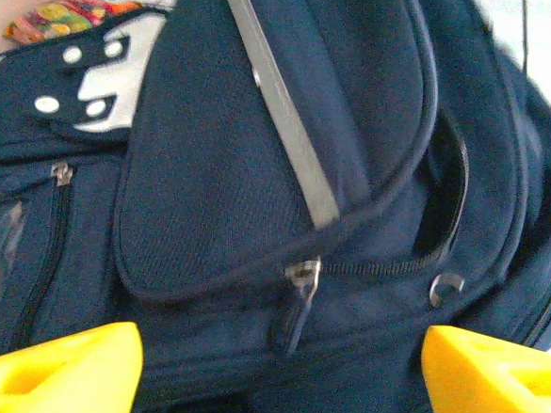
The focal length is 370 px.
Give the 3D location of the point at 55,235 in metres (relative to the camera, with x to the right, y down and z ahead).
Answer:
(-0.117, 0.015, 0.196)

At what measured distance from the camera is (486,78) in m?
0.174

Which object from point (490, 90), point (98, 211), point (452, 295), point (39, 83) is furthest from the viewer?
point (39, 83)

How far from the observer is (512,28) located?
442 mm

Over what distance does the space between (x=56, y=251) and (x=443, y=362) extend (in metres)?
0.184

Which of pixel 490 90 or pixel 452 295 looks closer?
pixel 452 295

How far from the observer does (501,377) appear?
0.066 metres

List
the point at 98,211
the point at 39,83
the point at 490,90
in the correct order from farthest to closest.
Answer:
1. the point at 39,83
2. the point at 98,211
3. the point at 490,90

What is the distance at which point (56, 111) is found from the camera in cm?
25.3

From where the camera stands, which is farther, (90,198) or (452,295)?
(90,198)

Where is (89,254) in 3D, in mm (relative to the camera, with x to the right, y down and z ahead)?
(-94, 24, 188)

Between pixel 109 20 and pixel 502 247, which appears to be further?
pixel 109 20

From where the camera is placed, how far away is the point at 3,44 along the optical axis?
495mm

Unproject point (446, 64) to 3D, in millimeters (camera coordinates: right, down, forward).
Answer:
(85, -70, 183)

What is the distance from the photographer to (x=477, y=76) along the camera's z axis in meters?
0.177

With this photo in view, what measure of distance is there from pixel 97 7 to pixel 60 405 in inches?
22.14

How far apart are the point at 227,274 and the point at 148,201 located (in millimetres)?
67

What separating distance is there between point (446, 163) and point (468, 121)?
0.024m

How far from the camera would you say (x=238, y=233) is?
154 millimetres

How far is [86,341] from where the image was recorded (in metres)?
0.080

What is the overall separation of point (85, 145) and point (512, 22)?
49.9 centimetres

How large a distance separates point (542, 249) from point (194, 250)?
0.147 meters

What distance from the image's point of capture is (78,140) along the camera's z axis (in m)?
0.235
